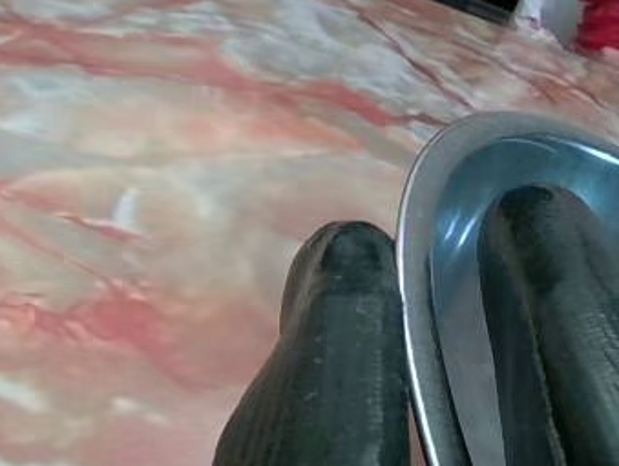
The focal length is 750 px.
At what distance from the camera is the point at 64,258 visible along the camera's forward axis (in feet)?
0.910

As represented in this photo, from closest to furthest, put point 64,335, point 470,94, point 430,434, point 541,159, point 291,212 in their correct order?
point 430,434, point 541,159, point 64,335, point 291,212, point 470,94

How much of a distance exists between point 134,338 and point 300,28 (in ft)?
1.231

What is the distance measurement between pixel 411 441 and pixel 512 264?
0.024 meters

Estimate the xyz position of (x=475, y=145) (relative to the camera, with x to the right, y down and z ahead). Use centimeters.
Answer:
(3.2, -1.7, 14.0)

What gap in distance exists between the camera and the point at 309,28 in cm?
58.2

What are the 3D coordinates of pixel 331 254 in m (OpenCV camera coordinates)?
(0.003, 0.003, 0.088)

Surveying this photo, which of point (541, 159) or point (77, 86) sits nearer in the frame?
point (541, 159)

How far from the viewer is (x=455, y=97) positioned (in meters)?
0.567

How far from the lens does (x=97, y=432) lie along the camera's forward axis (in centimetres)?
22.2

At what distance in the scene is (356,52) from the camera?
1.886 ft

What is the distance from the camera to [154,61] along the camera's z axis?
437 millimetres

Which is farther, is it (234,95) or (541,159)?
(234,95)

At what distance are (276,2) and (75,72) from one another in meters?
0.258

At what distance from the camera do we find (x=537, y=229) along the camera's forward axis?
8.4 cm

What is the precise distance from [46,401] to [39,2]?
0.994ft

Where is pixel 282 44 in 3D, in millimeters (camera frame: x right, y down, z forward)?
(-20, -135, 529)

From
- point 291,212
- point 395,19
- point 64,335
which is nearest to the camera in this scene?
point 64,335

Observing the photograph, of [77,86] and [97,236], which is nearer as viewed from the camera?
[97,236]

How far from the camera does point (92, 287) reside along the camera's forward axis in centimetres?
26.9

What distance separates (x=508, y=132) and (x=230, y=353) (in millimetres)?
145

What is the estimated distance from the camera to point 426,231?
10.3 cm
